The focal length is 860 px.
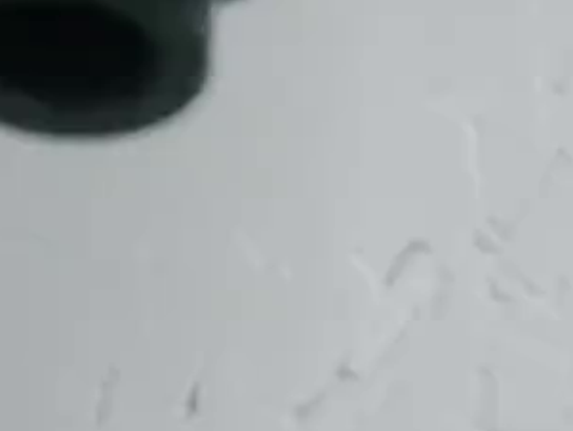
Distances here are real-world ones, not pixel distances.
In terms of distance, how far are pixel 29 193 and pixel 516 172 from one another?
0.118m

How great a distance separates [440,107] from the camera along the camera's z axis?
0.694 feet

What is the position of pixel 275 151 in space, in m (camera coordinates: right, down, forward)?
(-0.003, -0.015, 0.208)

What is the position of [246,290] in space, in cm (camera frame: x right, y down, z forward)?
(-0.9, 1.8, 20.6)

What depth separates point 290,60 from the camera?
210mm

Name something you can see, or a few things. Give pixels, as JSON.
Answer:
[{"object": "dark sleeve", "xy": [65, 44]}]

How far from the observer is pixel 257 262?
20.6 cm

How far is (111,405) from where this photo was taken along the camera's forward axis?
7.97 inches

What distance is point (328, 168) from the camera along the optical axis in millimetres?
209

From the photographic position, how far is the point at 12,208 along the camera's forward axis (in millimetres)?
204

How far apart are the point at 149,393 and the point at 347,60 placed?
0.092 metres

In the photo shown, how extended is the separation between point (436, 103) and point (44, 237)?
0.100 meters

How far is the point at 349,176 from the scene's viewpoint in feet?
0.686

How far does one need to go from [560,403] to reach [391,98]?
0.081 meters

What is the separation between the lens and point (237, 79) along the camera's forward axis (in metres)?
0.209
